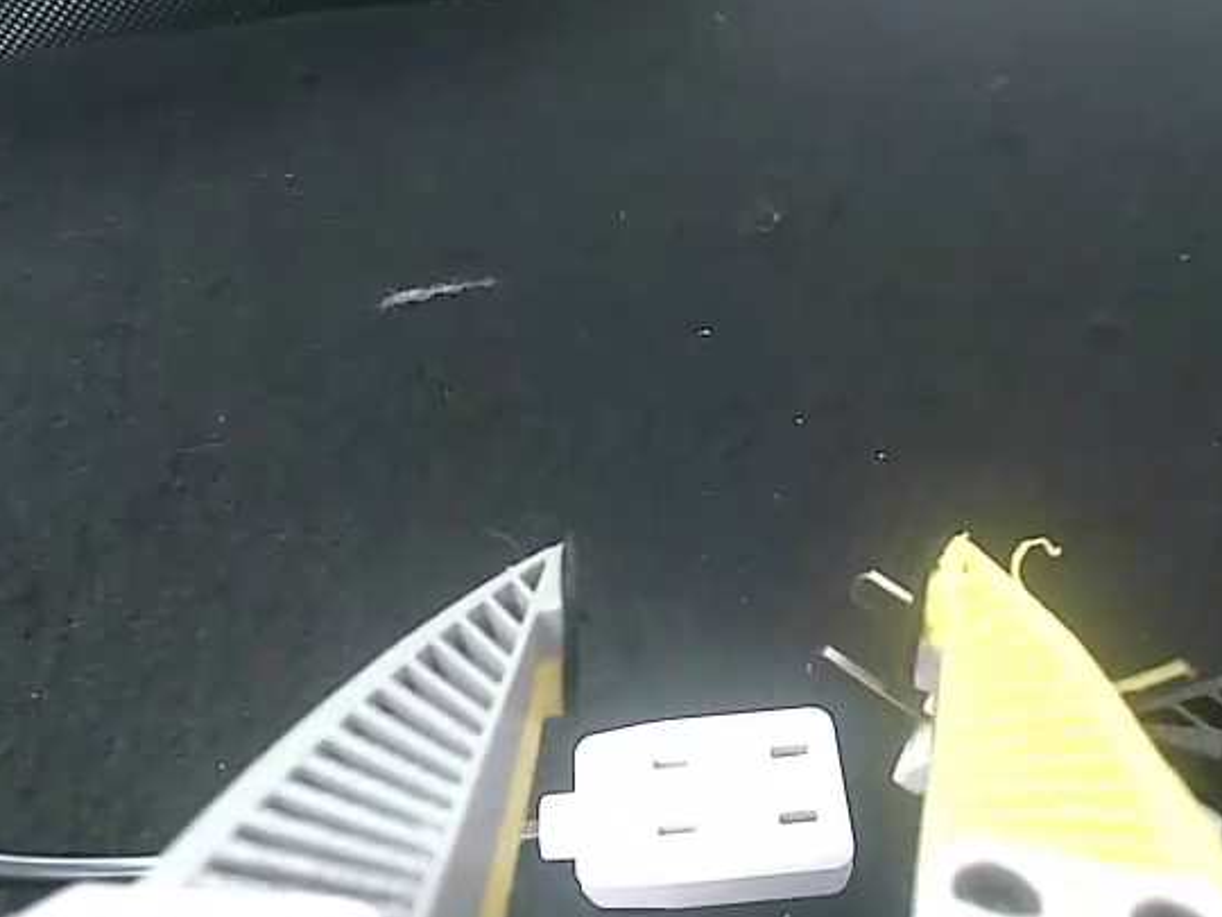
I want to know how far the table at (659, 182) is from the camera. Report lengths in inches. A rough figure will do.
14 in
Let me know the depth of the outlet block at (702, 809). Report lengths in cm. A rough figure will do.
18 cm
